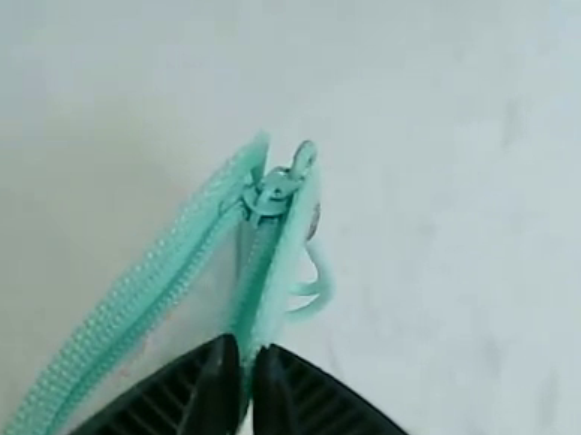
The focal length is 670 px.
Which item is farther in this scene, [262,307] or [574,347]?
[574,347]

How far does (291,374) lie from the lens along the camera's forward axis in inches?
4.92

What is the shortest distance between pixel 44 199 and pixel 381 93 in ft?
0.59

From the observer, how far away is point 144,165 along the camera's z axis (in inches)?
13.31

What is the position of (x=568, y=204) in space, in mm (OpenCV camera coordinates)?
(142, -7, 351)

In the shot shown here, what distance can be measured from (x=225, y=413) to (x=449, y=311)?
0.715 feet

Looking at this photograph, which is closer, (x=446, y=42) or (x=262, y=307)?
(x=262, y=307)

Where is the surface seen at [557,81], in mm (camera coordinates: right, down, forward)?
(143, -72, 371)

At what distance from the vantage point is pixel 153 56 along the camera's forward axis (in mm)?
356

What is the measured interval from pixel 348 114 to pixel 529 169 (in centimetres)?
9.8

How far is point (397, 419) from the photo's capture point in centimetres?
31.4

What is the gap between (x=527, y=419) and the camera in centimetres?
31.8

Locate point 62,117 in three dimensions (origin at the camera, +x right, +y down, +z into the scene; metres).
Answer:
(-0.115, -0.050, 0.342)

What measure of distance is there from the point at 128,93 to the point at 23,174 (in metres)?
0.07

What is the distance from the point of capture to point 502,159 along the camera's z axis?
0.35 meters

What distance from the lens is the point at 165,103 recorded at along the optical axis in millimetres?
349

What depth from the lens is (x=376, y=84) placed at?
1.184 ft

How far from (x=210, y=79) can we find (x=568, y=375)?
0.23m

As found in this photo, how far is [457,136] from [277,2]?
0.393ft

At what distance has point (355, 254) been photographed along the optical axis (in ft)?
1.09

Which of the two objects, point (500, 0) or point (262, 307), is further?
point (500, 0)
